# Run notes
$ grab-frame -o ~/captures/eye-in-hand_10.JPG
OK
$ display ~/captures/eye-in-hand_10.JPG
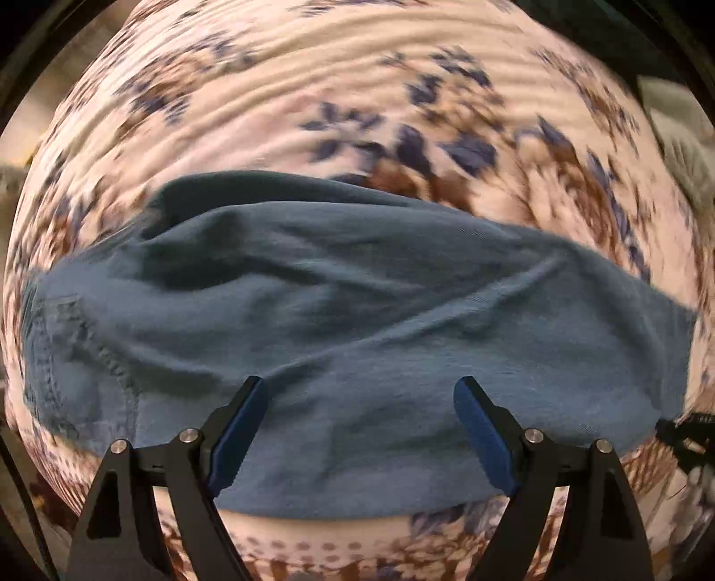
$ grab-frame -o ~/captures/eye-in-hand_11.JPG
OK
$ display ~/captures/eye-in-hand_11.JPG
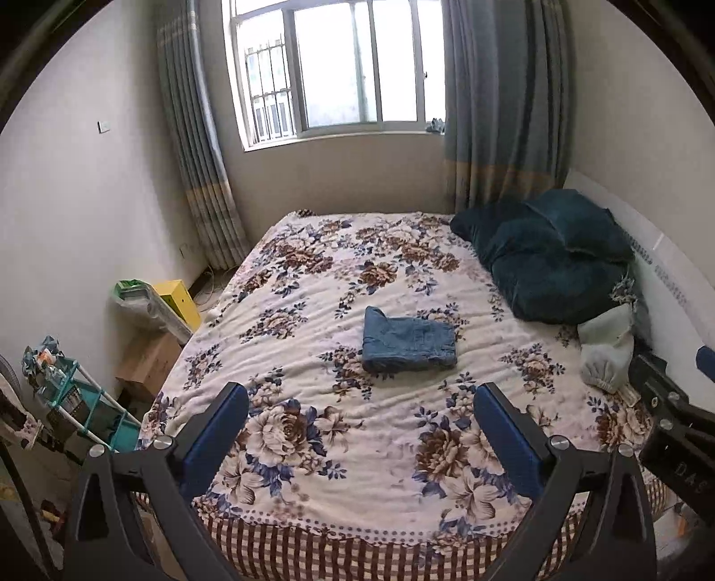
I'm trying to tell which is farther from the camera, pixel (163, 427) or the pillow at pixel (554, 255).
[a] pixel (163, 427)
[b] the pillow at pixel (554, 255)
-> [b]
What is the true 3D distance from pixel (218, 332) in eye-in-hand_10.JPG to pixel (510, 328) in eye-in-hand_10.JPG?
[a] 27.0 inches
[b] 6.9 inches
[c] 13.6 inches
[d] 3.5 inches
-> [b]
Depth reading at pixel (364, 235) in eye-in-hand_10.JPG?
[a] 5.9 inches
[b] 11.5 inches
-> [a]
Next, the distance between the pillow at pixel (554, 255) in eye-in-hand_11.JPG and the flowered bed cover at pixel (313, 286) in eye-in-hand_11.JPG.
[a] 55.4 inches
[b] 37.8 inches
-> [b]
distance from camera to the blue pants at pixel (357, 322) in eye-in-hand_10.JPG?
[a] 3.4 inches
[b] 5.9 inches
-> [b]
